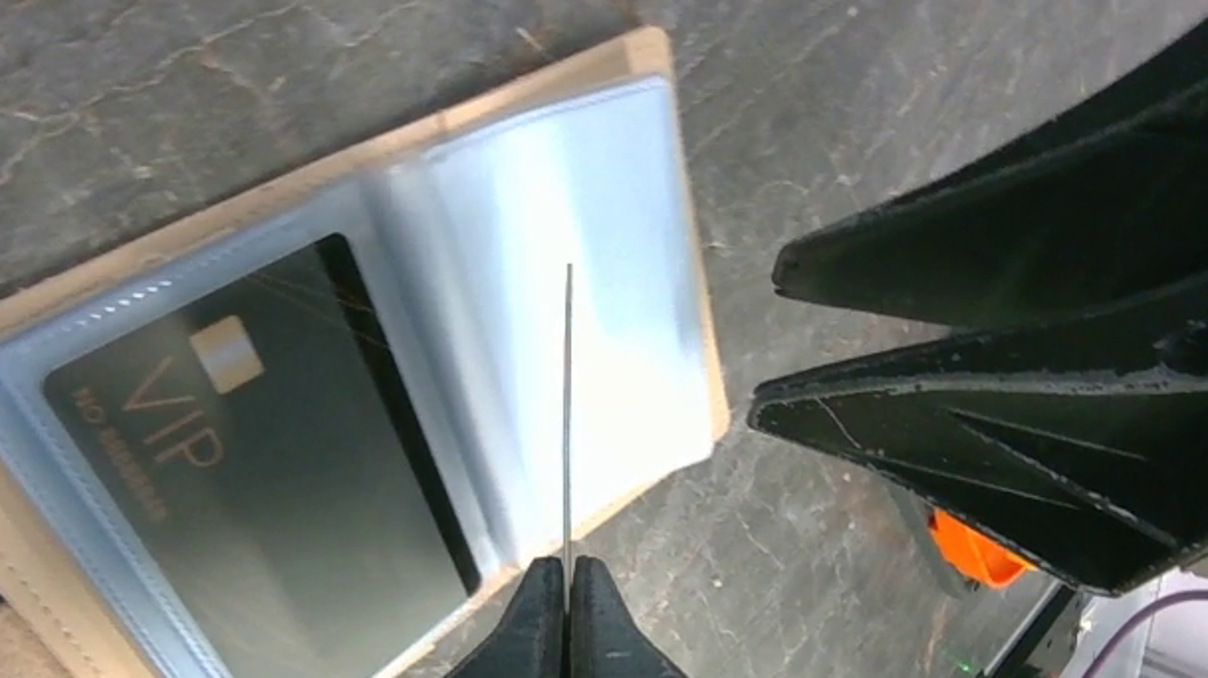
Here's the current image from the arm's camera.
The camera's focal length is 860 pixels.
Question: Does nudging the tan wallet toward the right edge of the picture mean closing in on the black VIP card at (x=235, y=413) sideways?
1. yes 2. no
Answer: 1

Question: Suppose the black VIP card at (x=235, y=413) leans over sideways onto the tan wallet. Which side of the black VIP card at (x=235, y=413) should be propped, right or left, camera's view?
1. right 2. left
Answer: 2

Question: If you cropped rows off the top of the photo one at a time, which of the black VIP card at (x=235, y=413) or the tan wallet would disappear first?
1. the tan wallet 2. the black VIP card
Answer: 2

